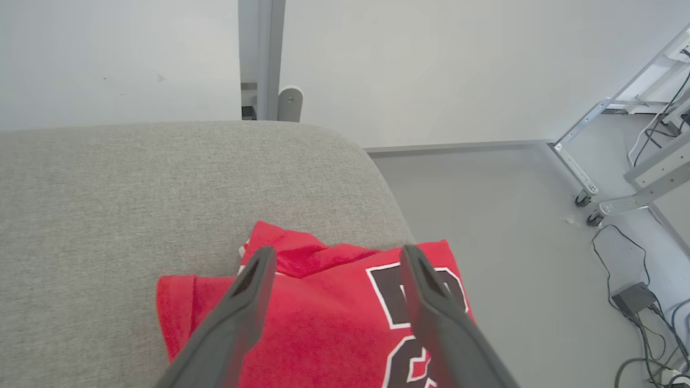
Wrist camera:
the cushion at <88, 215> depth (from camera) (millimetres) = 241
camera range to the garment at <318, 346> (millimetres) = 189
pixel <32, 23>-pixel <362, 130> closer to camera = pixel <32, 23>
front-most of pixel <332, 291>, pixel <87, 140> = pixel <332, 291>
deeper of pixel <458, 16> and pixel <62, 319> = pixel <458, 16>
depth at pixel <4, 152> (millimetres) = 261
